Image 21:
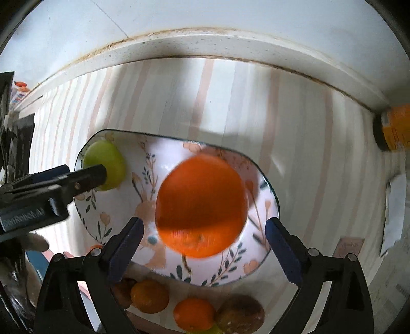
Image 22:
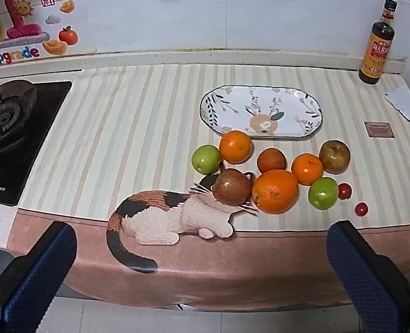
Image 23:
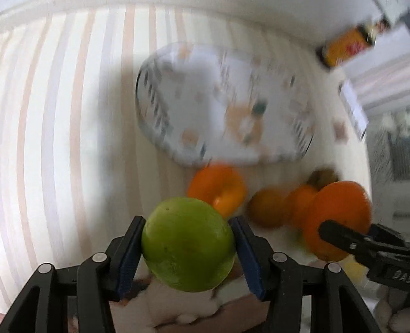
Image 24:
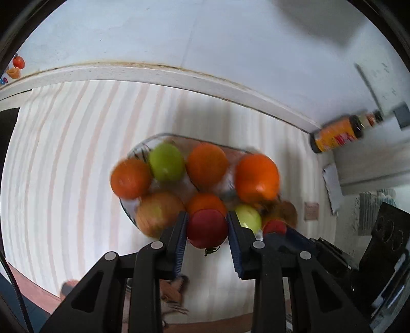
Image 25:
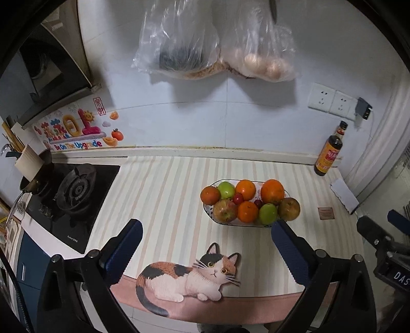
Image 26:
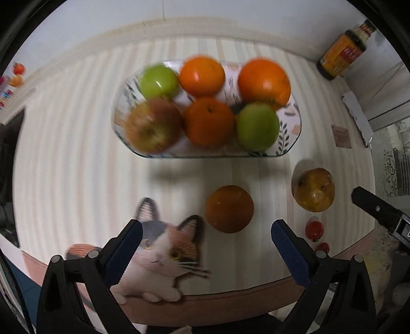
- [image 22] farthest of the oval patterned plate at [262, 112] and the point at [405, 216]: the oval patterned plate at [262, 112]
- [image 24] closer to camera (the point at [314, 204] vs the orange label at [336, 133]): the orange label at [336, 133]
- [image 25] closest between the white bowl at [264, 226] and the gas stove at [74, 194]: the white bowl
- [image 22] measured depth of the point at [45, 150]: 64.4 centimeters
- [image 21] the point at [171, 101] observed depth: 18.7 centimeters
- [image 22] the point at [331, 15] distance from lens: 65.0 centimeters
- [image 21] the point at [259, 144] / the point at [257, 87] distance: 7.2 centimeters
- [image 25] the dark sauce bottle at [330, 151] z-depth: 43.0 centimeters
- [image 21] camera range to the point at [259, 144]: 17.1 centimeters
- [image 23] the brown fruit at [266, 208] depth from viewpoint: 23.5 centimeters
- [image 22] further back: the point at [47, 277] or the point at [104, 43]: the point at [104, 43]
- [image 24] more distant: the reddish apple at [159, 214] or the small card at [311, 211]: the small card
